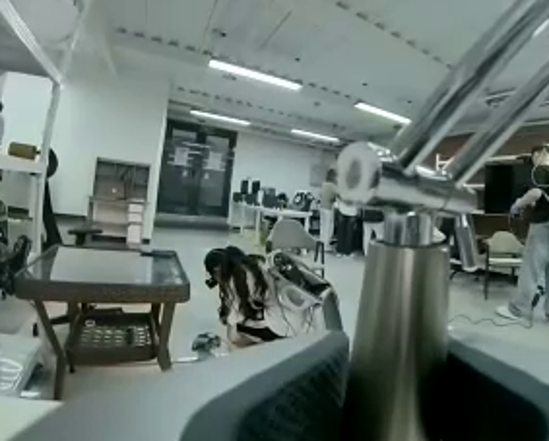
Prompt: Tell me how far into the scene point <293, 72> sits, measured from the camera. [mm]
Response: Roughly 3961 millimeters

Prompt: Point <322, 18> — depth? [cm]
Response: Roughly 231.5 centimeters

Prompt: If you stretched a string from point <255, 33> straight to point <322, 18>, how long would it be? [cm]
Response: Roughly 106.6 centimeters

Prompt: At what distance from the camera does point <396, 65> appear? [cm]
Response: Roughly 310.6 centimeters

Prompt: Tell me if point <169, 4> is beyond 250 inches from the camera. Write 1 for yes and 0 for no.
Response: 0

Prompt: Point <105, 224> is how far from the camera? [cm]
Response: Roughly 453.3 centimeters

